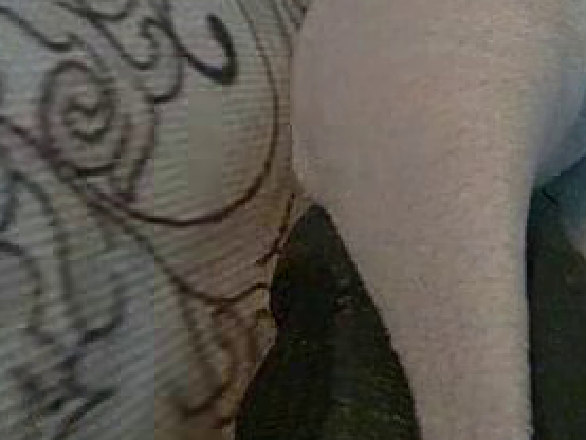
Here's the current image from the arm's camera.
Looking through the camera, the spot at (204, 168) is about 10.3 centimeters away.
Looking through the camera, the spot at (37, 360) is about 8.2 centimeters away.
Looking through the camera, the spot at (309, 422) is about 6.1 centimeters away.
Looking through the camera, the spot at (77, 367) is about 8.5 centimeters away.
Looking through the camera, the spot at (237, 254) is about 10.5 centimeters away.
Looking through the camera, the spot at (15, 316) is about 8.2 centimeters away.
